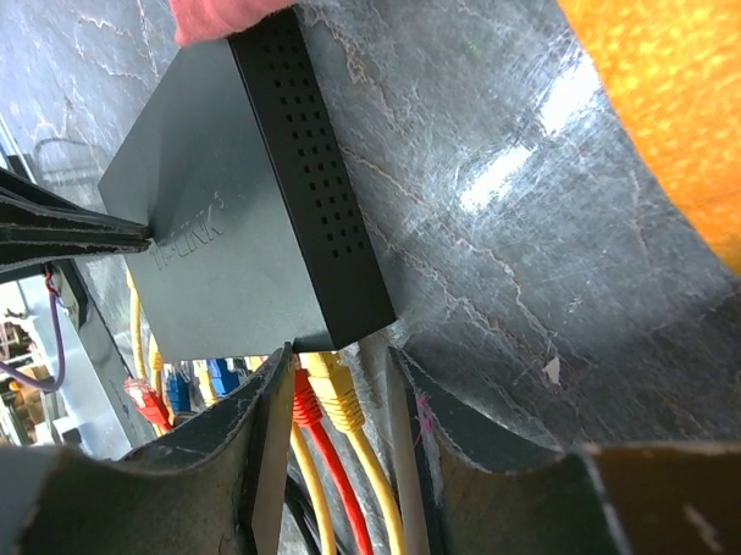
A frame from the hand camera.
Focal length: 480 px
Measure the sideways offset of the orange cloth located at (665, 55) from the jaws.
Right 3.8cm

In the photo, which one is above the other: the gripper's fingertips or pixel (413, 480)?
The gripper's fingertips

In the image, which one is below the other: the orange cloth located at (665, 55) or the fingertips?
The fingertips

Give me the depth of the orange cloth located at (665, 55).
About 5.4cm

